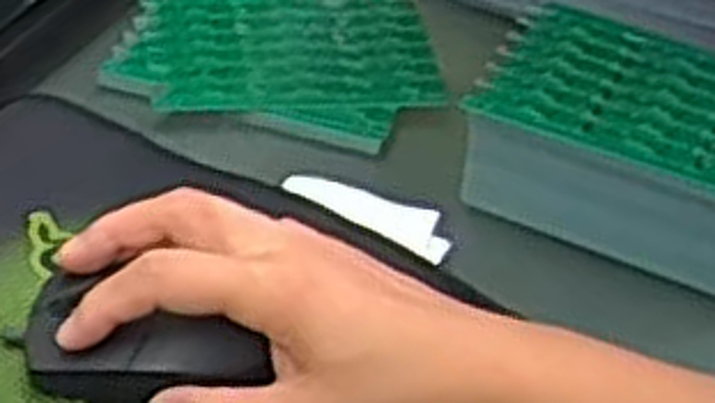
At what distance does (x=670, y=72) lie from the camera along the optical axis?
2.042ft

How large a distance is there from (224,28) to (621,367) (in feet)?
0.903

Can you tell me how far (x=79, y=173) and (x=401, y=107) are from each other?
0.139 m

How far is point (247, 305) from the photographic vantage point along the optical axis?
496 millimetres

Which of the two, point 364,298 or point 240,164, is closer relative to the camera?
point 364,298

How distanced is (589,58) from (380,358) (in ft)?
0.625

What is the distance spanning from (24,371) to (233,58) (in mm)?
203

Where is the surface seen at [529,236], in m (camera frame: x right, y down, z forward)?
(0.068, 0.014, 0.627)

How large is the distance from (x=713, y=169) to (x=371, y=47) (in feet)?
0.572

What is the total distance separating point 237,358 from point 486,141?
156 millimetres

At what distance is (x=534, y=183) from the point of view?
611mm

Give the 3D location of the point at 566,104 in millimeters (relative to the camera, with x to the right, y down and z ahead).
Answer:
(79, -37, 606)

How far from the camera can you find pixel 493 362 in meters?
0.493

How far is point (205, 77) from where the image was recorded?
66.6 cm

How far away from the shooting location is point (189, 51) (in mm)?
678

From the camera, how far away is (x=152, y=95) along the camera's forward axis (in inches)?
25.87

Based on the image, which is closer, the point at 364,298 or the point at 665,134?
the point at 364,298

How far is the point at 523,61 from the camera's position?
0.626 m

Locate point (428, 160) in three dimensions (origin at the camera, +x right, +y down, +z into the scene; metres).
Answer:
(0.029, -0.017, 0.641)

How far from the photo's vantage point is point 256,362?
1.668 feet
